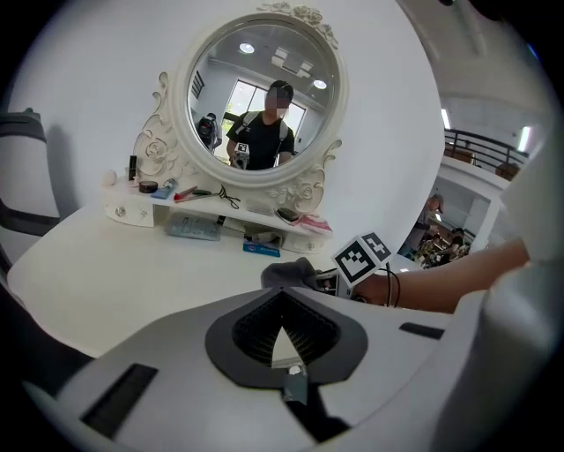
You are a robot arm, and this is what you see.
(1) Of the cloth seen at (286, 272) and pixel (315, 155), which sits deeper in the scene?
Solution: Pixel (315, 155)
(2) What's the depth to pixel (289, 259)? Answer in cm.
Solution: Approximately 40.3cm
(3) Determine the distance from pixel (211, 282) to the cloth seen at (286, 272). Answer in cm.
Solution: Approximately 16.3cm
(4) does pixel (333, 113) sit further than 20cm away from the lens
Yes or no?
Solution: Yes
